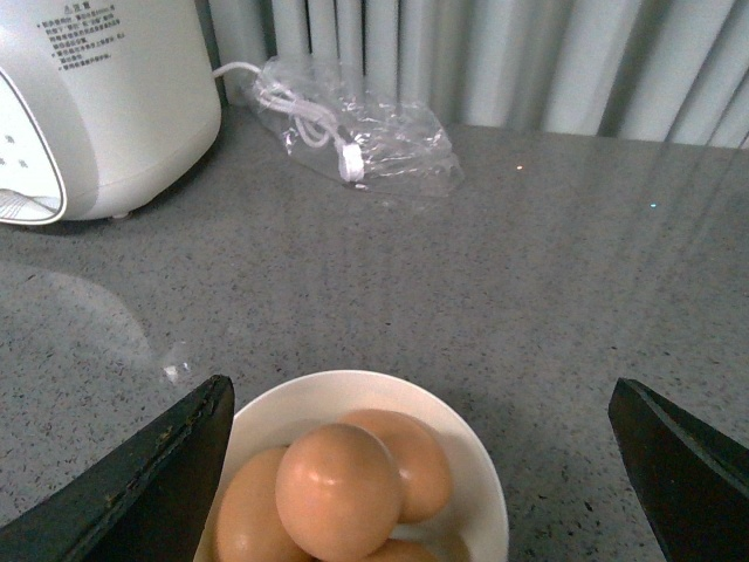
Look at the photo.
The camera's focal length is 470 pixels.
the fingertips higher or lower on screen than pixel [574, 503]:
higher
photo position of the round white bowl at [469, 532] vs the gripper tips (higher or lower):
lower
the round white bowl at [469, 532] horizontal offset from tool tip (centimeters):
right: 3
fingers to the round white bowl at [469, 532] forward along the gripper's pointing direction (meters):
0.03
